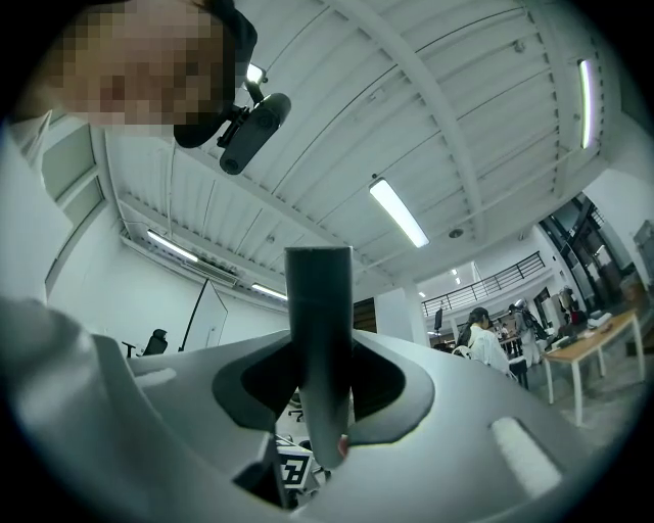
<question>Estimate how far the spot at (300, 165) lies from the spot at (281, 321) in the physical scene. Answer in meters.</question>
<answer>4.244 m.</answer>
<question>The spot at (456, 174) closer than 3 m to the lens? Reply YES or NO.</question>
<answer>YES.</answer>
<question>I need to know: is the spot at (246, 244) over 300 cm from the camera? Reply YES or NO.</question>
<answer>NO.</answer>
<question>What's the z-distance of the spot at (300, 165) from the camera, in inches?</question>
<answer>57.5 in.</answer>
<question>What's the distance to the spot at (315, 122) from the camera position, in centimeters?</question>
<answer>111.6 cm.</answer>
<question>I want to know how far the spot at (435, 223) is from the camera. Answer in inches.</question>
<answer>77.0 in.</answer>
